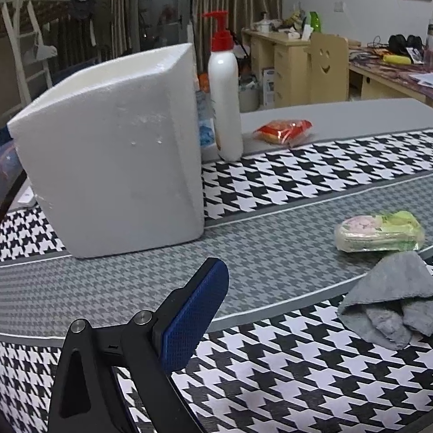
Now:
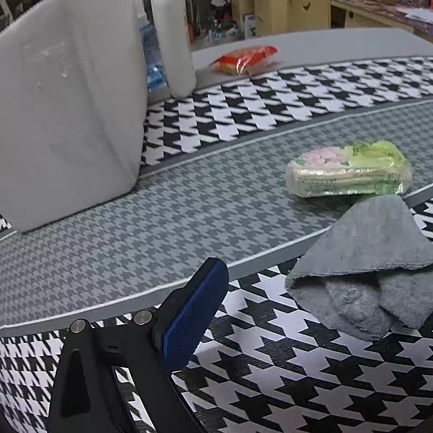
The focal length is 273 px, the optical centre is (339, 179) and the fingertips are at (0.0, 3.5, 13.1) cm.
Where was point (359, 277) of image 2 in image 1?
[390, 304]
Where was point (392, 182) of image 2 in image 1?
[411, 242]
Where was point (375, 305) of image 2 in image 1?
[400, 323]
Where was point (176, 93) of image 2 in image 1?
[226, 157]
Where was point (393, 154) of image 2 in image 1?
[412, 222]
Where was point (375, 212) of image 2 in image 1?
[399, 262]
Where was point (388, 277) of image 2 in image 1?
[409, 303]
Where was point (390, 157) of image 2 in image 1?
[410, 224]
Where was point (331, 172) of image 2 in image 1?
[368, 235]
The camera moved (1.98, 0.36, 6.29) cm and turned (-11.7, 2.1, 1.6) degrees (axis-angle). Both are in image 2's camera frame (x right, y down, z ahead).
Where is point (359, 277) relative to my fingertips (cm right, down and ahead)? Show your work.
Match in image 1: (390, 304)
Lens distortion: too large to triangulate
Depth by eye: about 12.0 cm
Right of the camera: about 0.9 cm
Down from the camera: about 4.5 cm
Offset = (right, down, depth) - fingertips = (0.9, 4.5, 12.0) - (0.0, 3.5, 13.1) = (0.9, 1.0, -1.1) cm
Is that point where the fingertips would close? yes
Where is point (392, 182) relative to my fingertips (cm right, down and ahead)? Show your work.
Match in image 1: (411, 242)
Lens distortion: small
With the camera's turn undone = (411, 242) rotated by (11.7, -2.1, -1.6) degrees = (400, 183)
Parallax in x = 400 - 392 = 8 px, too small to triangulate
Depth by eye: about 15.1 cm
Right of the camera = (x - centre x) * depth / focal length = (392 - 339) * 15.1 / 273 = 2.9 cm
Down from the camera = (y - centre y) * depth / focal length = (182 - 179) * 15.1 / 273 = 0.2 cm
Offset = (right, down, depth) - fingertips = (2.9, 0.2, 15.1) - (0.0, 3.5, 13.1) = (2.9, -3.3, 2.0) cm
Is that point where the fingertips would close? no
